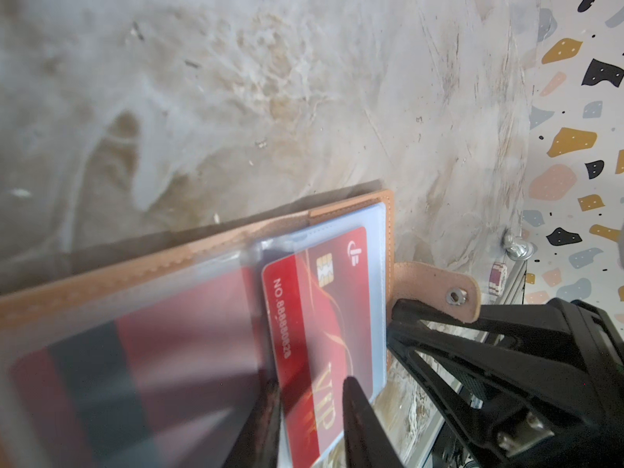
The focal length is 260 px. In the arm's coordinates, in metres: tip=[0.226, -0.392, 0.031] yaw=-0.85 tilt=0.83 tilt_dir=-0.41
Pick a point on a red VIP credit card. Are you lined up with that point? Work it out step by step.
Red VIP credit card: pixel (317, 281)
Spot straight below the gripper: (305, 387)
Offset right in the picture ≈ 0.005 m
Offset up in the picture ≈ 0.037 m
Picture right, in the arm's axes = (cos(yaw), sin(yaw)) = (cos(-0.85), sin(-0.85)) = (0.660, -0.751)
Picture up, in the arm's axes = (-sin(yaw), cos(yaw)) = (0.751, 0.660)
Move = offset right × picture right + offset up × picture up = 0.005 × (0.660, -0.751) + 0.037 × (0.751, 0.660) = (0.031, 0.021) m
New position = tip + move = (0.226, -0.392) + (0.031, 0.021) = (0.257, -0.371) m
Length of the move = √(0.031² + 0.021²) = 0.037 m
Lined up (within 0.02 m)? 0.037 ≥ 0.02, so no
